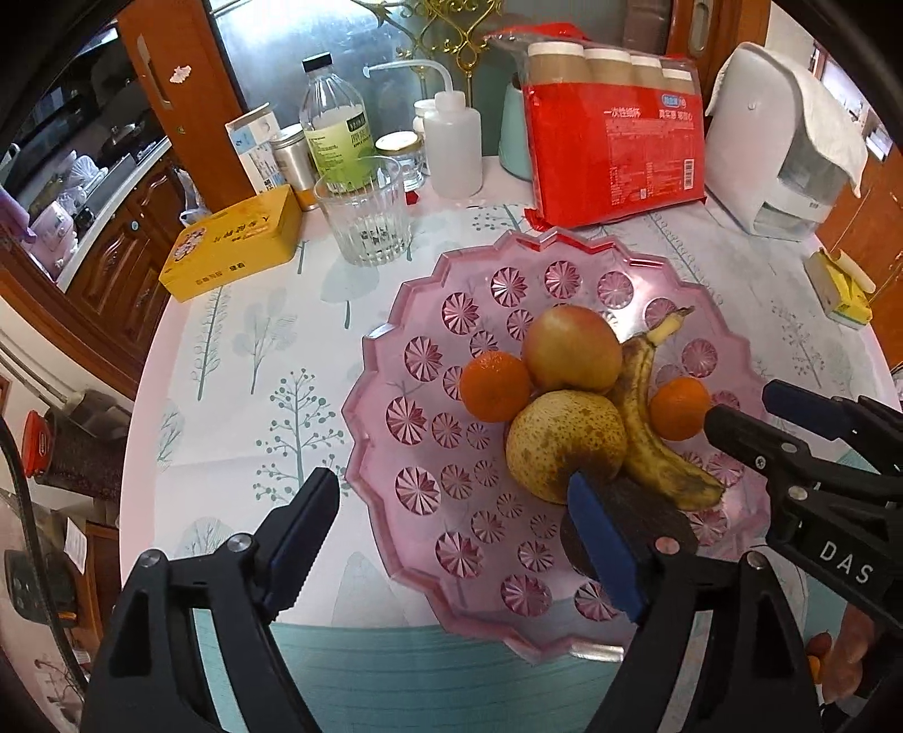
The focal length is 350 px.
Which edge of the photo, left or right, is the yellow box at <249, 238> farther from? Right.
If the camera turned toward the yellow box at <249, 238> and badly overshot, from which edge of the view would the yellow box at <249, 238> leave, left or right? Right.
